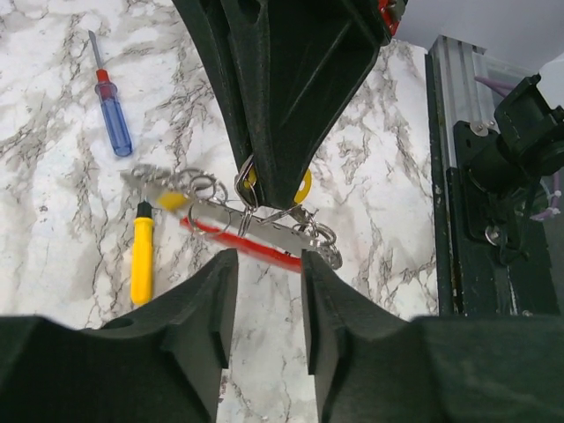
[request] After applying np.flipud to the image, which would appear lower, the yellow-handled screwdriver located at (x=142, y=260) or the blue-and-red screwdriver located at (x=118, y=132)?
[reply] The blue-and-red screwdriver
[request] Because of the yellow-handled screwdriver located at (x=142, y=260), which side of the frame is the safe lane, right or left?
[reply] Right
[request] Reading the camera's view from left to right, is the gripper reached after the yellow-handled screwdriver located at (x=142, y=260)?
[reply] Yes
